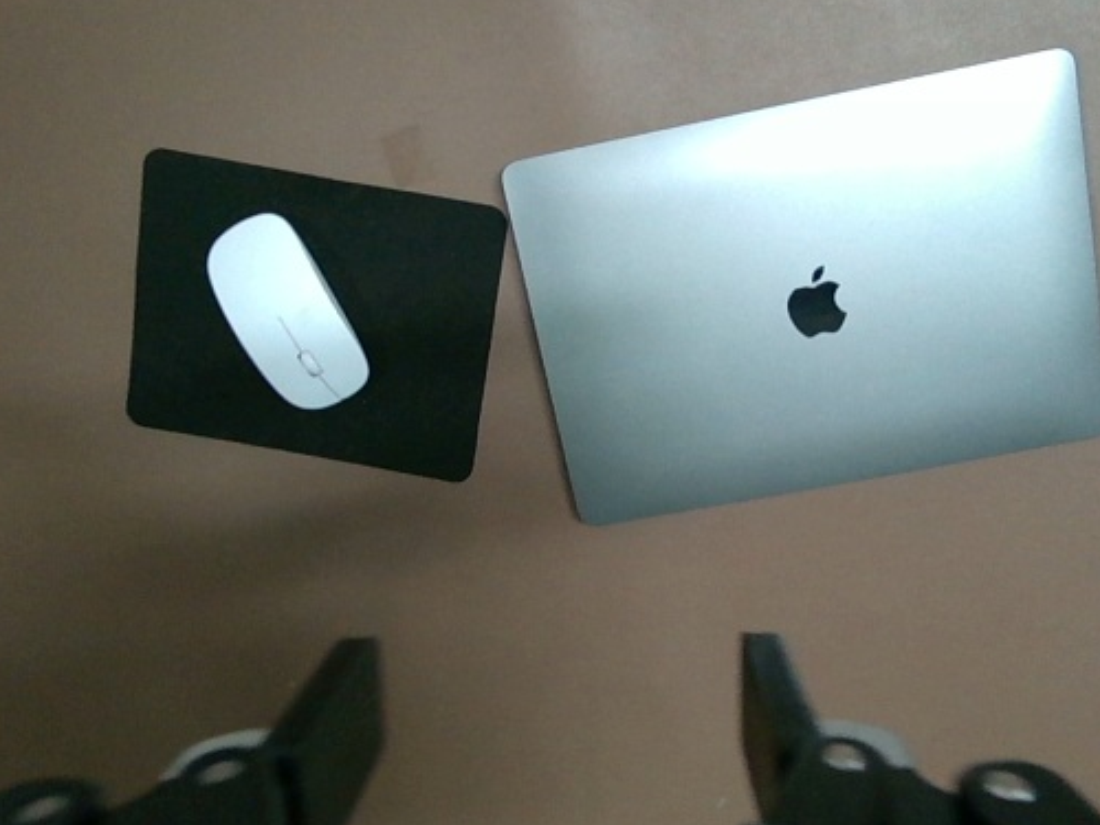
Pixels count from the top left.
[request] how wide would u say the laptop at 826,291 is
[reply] 20.9 cm
